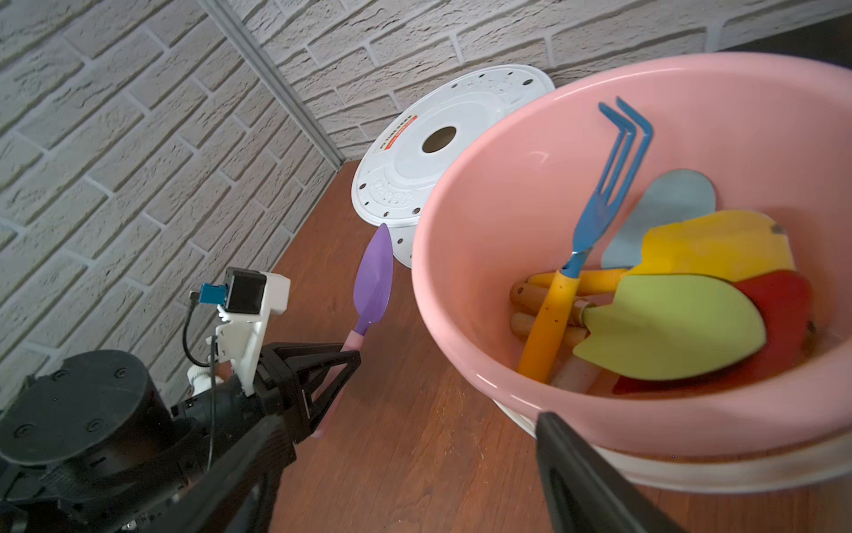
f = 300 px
Input: My fingers need to get to the blue fork. Left or right, up or down, forward or back, by how much each, in cm?
Output: right by 13.3 cm, then up by 2.1 cm, then forward by 14.4 cm
Input: Checking: how far is the pink bucket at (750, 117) from my camera right now, in cm?
Output: 16.3 cm
Input: For alignment with the pink bucket, is a left correction of the hand required? Yes or no?
Output: no
